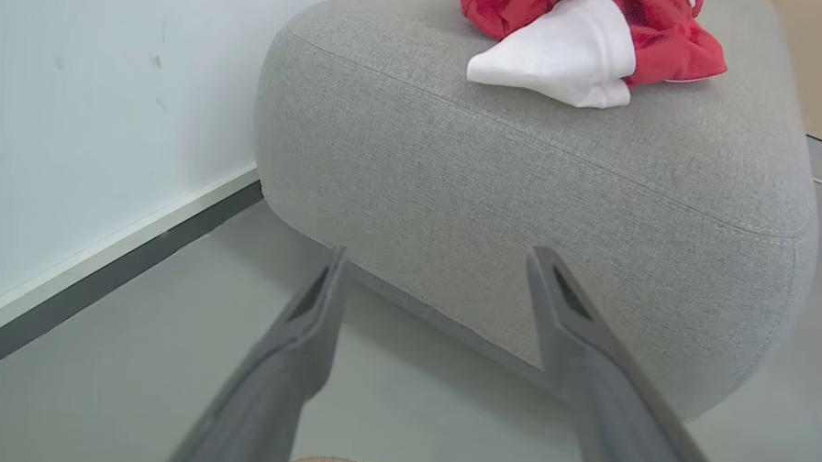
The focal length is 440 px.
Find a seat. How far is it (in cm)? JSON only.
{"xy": [545, 199], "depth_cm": 36.2}
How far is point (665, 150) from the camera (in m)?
0.349
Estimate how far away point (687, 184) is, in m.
0.338
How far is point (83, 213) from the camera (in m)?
0.483
